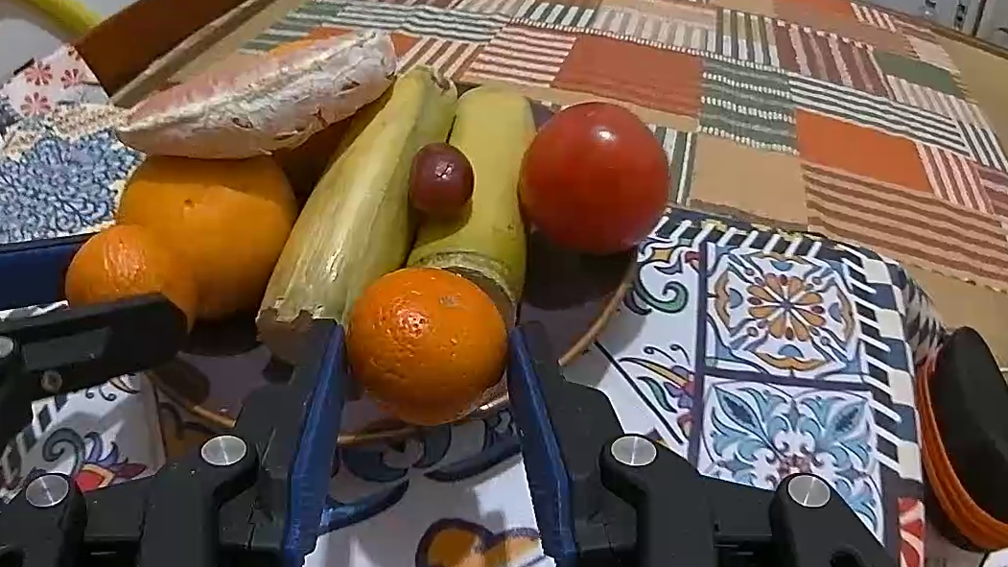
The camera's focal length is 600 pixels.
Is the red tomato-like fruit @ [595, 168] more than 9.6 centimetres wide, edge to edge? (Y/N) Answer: N
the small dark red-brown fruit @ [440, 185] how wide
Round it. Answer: Close to 2 centimetres.
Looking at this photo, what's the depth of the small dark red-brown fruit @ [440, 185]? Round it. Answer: Maybe 17 centimetres.
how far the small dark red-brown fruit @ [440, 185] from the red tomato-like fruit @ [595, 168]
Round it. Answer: I get 5 centimetres.
